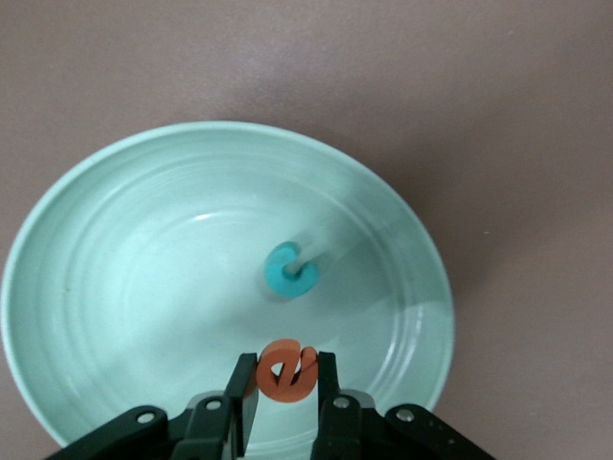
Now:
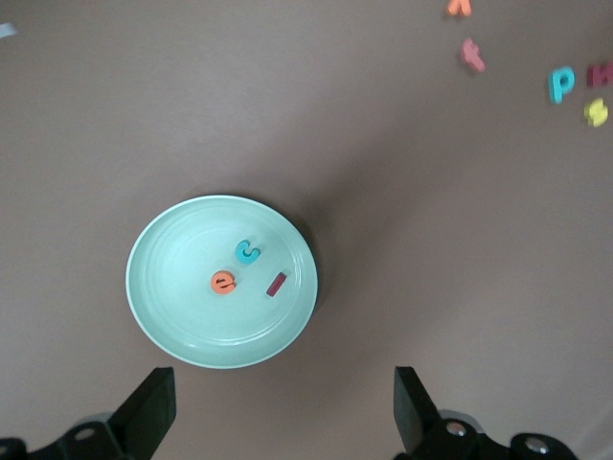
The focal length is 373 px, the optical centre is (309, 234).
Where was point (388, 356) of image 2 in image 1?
out of view
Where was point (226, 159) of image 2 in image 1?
[257, 44]
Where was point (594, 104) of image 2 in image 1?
out of view
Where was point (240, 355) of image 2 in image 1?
out of view
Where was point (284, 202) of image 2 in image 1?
[386, 161]
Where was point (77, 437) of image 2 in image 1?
on the gripper
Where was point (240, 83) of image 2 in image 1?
out of view
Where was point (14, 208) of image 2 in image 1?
out of view
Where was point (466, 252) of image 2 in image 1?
out of view
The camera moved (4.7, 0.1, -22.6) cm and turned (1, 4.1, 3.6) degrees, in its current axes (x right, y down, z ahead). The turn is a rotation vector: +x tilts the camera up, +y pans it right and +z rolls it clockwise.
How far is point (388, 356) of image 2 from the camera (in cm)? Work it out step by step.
Same point in image 1: out of view, so can't triangulate
Depth ~ 46.5 cm
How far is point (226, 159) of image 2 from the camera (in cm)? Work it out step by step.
Same point in image 1: (257, 44)
Lens distortion: small
Without the rotation = (257, 44) rotated by (-1, -4.1, -3.6) degrees = (218, 54)
Disparity in y = 54 - 159 = -105 px
Pixels from centre = 54 - 234 = -180 px
Depth = (focal length * move down - pixels from centre * move ahead) / disparity = (373 * 0.1 - (-180) * (-22.6)) / (-105) = (37.3 - 4068) / (-105) = -4030.7 / (-105) = 38.4 cm
